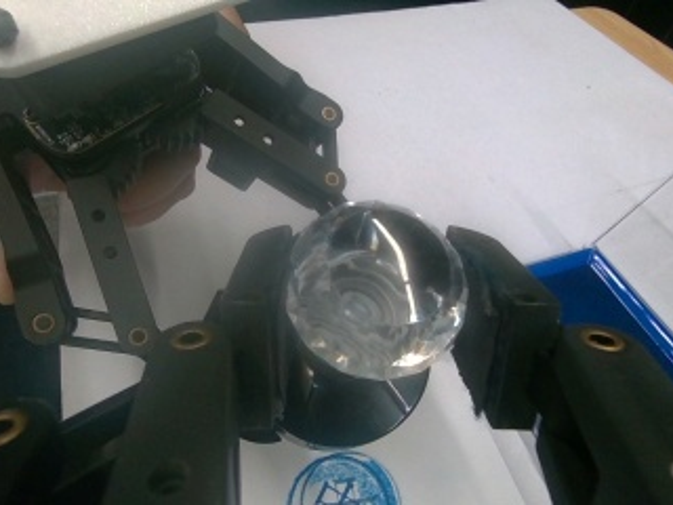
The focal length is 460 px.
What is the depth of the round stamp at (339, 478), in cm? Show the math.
True size ≈ 3.8 cm
Endpoints: (297, 478), (392, 478)
Size in pixels = 392 − 297 = 95 px
Depth = focal length × true size ÷ size in pixels = 460 × 3.8 ÷ 95 = 18.4 cm
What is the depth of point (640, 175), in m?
0.32
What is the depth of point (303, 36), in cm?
40.1
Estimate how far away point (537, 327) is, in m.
0.07
